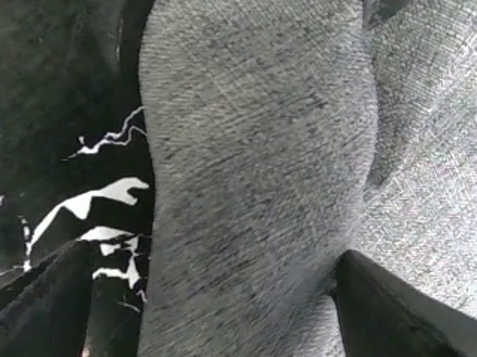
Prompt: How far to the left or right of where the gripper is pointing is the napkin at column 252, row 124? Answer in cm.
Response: Right: 1.0 cm.

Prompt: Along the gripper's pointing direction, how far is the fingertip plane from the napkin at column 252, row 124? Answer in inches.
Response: 0.5 in.

